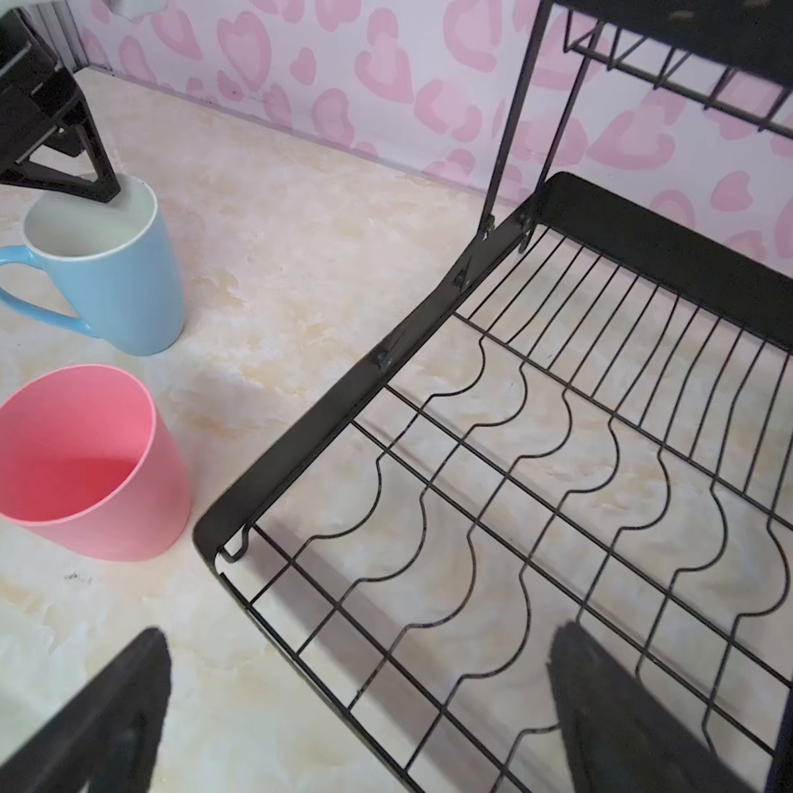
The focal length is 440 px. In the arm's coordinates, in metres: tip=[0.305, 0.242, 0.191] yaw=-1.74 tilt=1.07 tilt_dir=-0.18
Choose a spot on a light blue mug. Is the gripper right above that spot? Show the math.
Light blue mug: pixel (97, 232)
Where the gripper would land: (349, 695)
Offset right in the picture ≈ -0.187 m
Offset up in the picture ≈ 0.259 m
Picture right, in the arm's axes = (cos(yaw), sin(yaw)) = (cos(-1.74), sin(-1.74)) = (-0.168, -0.986)
Picture up, in the arm's axes = (-sin(yaw), cos(yaw)) = (0.986, -0.168)
Move = offset right · picture right + offset up · picture up = -0.187 · (-0.168, -0.986) + 0.259 · (0.986, -0.168) = (0.287, 0.141) m
Target = tip + move = (0.305, 0.242) + (0.287, 0.141) = (0.592, 0.383) m
Distance to move = √(0.287² + 0.141²) = 0.320 m
Lined up (within 0.02 m)? 0.320 ≥ 0.02, so no
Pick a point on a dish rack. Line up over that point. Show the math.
Dish rack: pixel (617, 450)
Where the gripper would land: (349, 695)
Offset right in the picture ≈ 0.181 m
Offset up in the picture ≈ 0.134 m
Picture right, in the arm's axes = (cos(yaw), sin(yaw)) = (cos(-1.74), sin(-1.74)) = (-0.168, -0.986)
Picture up, in the arm's axes = (-sin(yaw), cos(yaw)) = (0.986, -0.168)
Move = offset right · picture right + offset up · picture up = 0.181 · (-0.168, -0.986) + 0.134 · (0.986, -0.168) = (0.102, -0.201) m
Target = tip + move = (0.305, 0.242) + (0.102, -0.201) = (0.407, 0.041) m
Distance to move = √(0.102² + (-0.201)²) = 0.225 m
Lined up before moving (within 0.02 m)? 0.225 ≥ 0.02, so no
